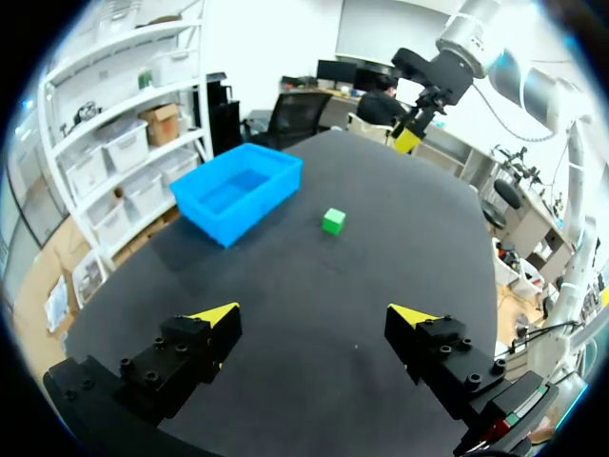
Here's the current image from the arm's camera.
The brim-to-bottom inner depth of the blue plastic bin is 0.068 meters.
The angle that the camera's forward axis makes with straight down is 45 degrees.
